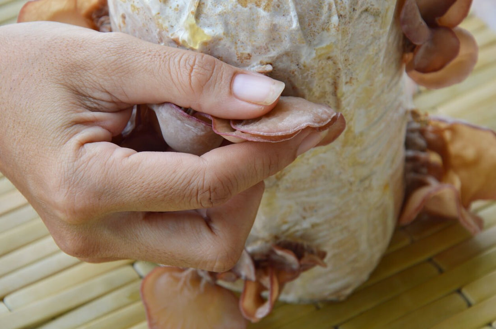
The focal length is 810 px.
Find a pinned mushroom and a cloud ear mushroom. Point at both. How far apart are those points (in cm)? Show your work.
Pinned mushroom: pixel (283, 123), depth: about 23.8 cm
Cloud ear mushroom: pixel (452, 66), depth: about 33.3 cm
Difference in the image plane: about 7.8 cm
Depth difference = 33.3 - 23.8 = 9.5 cm
Total distance = sqrt(difference in the image plane^2 + depth difference^2) = sqrt(7.8^2 + 9.5^2) = 12.3 cm
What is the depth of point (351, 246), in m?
0.343
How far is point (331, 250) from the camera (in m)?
0.337
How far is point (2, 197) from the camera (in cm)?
40.1
